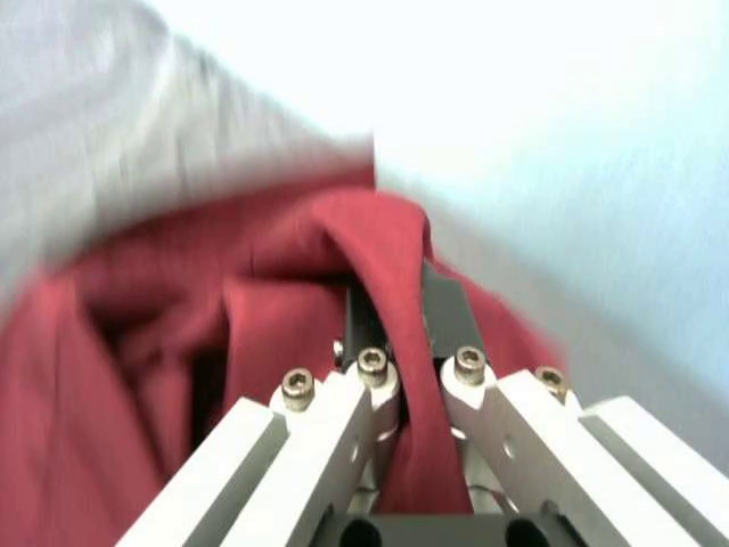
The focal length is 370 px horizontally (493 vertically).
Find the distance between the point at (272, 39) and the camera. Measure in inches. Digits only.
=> 20.9
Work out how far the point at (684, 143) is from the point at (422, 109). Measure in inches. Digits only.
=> 10.3
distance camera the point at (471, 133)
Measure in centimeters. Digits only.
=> 43.8
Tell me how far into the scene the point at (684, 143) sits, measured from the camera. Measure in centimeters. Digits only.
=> 33.8
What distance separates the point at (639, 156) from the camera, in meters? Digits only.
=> 0.359
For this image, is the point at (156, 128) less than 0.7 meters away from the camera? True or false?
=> true
